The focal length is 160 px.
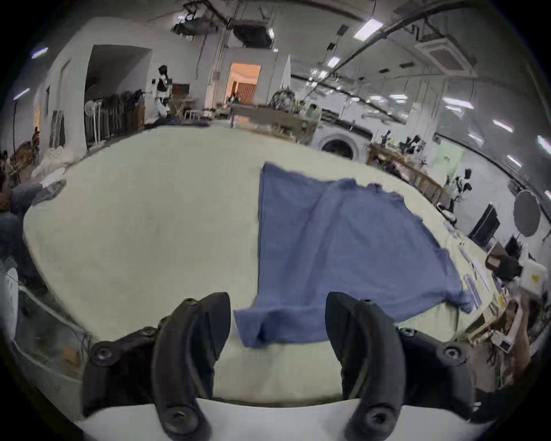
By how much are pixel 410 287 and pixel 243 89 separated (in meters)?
7.11

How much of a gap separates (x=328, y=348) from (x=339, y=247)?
0.622ft

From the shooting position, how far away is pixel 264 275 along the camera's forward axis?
0.22 meters

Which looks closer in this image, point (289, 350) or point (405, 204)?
point (289, 350)

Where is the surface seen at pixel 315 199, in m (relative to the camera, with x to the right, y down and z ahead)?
(0.103, -0.056, 0.413)

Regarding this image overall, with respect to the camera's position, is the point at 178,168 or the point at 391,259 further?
the point at 178,168

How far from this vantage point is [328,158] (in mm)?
888

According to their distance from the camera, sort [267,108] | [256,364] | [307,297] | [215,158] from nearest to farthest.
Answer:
[256,364], [307,297], [215,158], [267,108]

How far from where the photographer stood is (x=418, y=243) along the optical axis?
1.239 ft

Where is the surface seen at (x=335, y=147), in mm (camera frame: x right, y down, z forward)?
(604, -747, 1482)

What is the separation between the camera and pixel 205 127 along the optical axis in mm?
821

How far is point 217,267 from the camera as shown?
8.29 inches

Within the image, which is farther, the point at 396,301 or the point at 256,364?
the point at 396,301

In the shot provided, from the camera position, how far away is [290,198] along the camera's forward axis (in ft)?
1.27

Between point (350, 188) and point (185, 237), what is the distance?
51.1 centimetres

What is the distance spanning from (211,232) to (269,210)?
5.05 inches

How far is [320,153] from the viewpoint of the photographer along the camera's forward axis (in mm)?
932

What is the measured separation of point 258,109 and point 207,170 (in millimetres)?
1296

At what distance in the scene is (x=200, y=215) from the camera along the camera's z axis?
0.28 m

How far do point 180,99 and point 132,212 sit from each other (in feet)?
15.52

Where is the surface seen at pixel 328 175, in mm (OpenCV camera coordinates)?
(208, -179, 610)

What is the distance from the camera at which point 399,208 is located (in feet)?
1.77

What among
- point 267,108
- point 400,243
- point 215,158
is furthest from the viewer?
point 267,108
